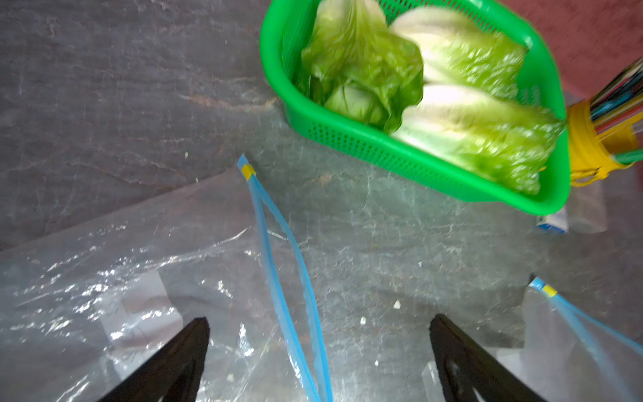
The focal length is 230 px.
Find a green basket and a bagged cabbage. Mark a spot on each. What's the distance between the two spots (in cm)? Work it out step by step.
Green basket: pixel (289, 21), depth: about 21.2 cm
Bagged cabbage: pixel (360, 76), depth: about 19.7 cm
Gap across the image: about 8.5 cm
Depth gap = 21.2 - 19.7 = 1.5 cm
Total distance = sqrt(gap across the image^2 + depth gap^2) = sqrt(8.5^2 + 1.5^2) = 8.6 cm
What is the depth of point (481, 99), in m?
0.248
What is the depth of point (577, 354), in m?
0.342
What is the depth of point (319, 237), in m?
0.265
